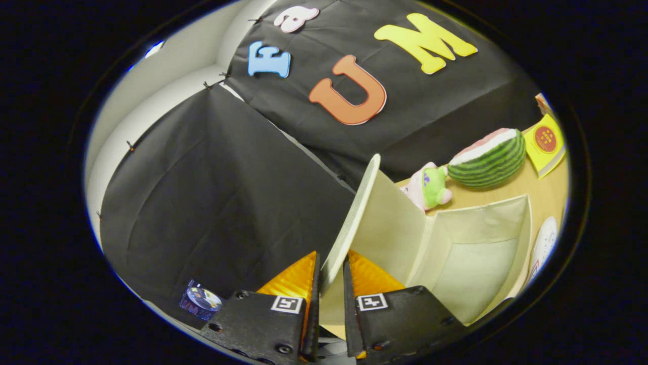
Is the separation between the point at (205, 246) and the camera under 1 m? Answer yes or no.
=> yes
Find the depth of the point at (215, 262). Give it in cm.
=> 51.4 cm
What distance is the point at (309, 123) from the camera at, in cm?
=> 74.3 cm
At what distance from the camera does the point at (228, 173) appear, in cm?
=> 64.5 cm
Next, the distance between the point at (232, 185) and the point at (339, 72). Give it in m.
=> 0.719 m
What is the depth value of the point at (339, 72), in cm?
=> 49.8 cm
